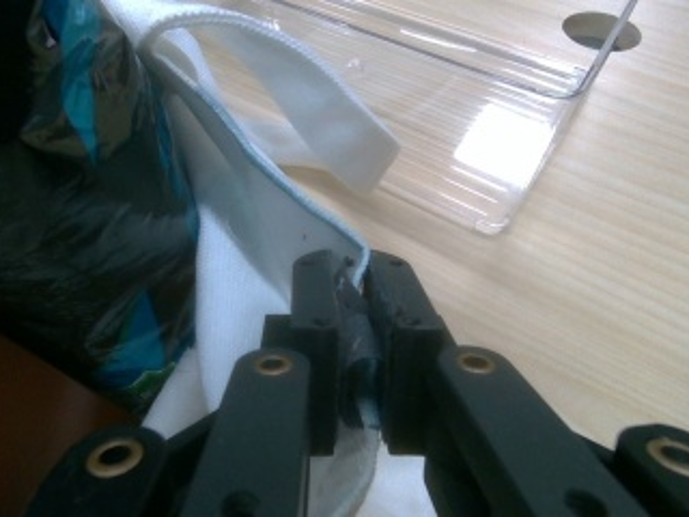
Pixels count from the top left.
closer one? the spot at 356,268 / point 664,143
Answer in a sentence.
The spot at 356,268 is in front.
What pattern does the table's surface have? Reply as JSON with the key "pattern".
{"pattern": "wood grain"}
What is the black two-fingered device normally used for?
Gripping and picking up objects
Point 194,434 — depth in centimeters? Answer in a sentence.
It's about 6.3 centimetres away.
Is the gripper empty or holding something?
Holding something
